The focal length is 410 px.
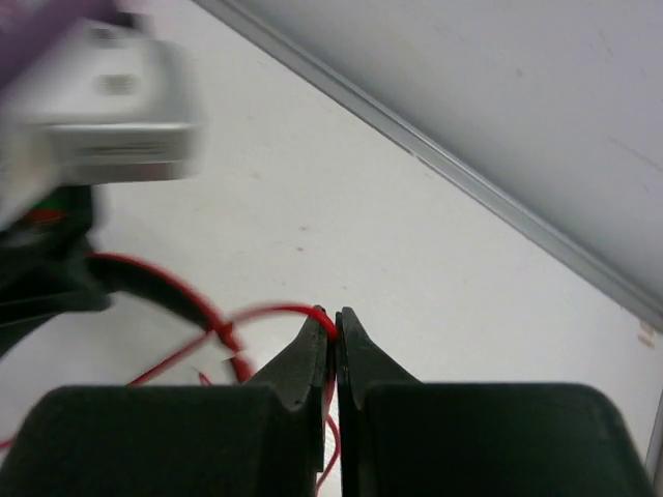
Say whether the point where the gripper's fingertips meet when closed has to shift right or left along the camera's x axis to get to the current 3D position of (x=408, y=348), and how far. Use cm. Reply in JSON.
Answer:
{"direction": "right", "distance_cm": 8.9}

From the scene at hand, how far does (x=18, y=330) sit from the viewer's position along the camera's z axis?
0.686 ft

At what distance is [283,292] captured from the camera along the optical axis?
47.2 cm

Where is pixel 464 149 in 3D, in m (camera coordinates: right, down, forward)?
(0.191, -0.152, 0.606)

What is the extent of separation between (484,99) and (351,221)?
0.235 metres

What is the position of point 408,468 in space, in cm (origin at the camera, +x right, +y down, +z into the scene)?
(0.5, 1.6, 3.0)

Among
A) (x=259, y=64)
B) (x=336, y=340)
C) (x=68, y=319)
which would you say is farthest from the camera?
(x=259, y=64)

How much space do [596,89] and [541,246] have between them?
0.227m

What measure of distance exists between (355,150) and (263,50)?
19.1 centimetres

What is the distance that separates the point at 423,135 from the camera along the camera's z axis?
60.4 centimetres

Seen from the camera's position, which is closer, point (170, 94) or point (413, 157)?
point (170, 94)

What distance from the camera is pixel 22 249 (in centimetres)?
14.6

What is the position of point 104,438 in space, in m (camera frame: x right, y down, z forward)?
(-0.018, 0.014, 0.031)

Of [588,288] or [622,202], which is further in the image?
[588,288]

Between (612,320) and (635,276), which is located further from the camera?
(635,276)

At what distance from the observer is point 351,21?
53.8cm

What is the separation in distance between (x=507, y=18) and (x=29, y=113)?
18.76 inches

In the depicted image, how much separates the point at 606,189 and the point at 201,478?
0.631 m

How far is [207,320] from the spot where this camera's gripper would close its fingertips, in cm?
8.0

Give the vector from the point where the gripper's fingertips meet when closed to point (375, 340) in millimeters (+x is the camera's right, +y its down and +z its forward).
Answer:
(48, 82, 335)

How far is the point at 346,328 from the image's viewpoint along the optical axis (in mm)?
115

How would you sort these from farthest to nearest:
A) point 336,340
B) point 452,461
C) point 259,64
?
point 259,64 → point 336,340 → point 452,461

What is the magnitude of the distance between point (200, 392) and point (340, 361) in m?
0.062

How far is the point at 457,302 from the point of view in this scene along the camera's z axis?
1.718 ft

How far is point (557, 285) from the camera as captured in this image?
570 mm

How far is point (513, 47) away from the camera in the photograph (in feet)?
1.492

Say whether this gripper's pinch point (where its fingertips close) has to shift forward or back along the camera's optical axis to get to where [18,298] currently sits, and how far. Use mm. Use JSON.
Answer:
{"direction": "forward", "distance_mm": 43}
